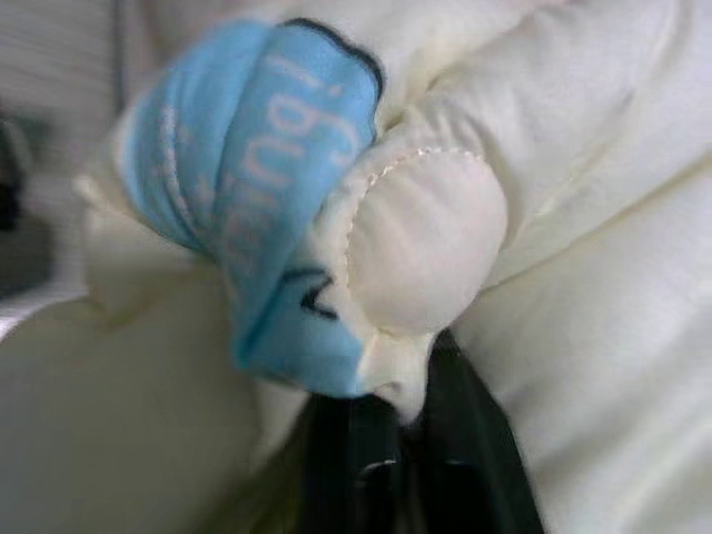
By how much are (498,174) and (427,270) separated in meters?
0.021

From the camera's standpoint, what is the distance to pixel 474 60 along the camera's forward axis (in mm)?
77

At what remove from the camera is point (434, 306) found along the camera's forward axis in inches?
2.63

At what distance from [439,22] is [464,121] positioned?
0.022 meters

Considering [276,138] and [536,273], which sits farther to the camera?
[536,273]

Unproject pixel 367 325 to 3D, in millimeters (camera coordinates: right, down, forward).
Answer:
(2, 9, 64)

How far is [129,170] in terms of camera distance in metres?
0.088

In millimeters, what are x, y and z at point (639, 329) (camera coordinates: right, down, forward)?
(53, 13, 84)

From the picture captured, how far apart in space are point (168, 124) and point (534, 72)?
6.2 centimetres

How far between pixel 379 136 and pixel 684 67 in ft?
0.172

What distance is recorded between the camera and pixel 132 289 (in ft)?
0.358

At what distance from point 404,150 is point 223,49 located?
1.24 inches

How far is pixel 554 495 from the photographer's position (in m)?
0.077

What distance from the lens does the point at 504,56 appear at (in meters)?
0.076

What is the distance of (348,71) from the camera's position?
6.9 cm

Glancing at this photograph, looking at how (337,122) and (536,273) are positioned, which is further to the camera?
(536,273)

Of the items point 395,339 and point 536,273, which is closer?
point 395,339

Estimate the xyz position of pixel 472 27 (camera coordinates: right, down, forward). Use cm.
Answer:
(2.1, -4.1, 7.9)

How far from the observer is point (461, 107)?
2.76 inches

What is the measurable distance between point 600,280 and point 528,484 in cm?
4.4

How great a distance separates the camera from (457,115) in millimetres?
70
